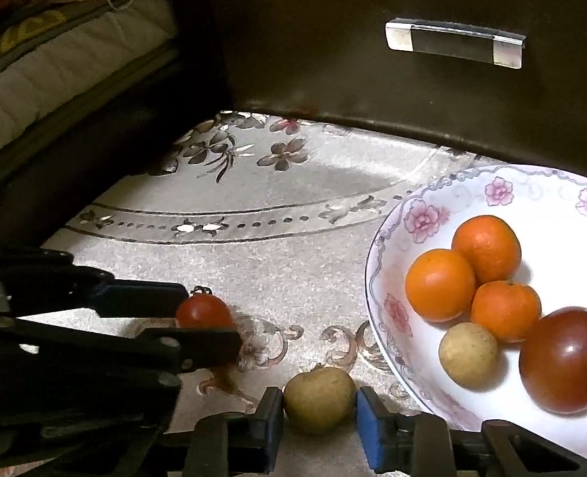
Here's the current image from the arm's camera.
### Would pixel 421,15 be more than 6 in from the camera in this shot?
Yes.

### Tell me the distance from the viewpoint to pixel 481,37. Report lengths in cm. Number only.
19.8

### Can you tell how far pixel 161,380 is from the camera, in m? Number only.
0.113

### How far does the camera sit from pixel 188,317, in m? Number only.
0.179

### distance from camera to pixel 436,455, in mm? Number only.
68

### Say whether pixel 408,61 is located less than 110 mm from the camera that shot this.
No.

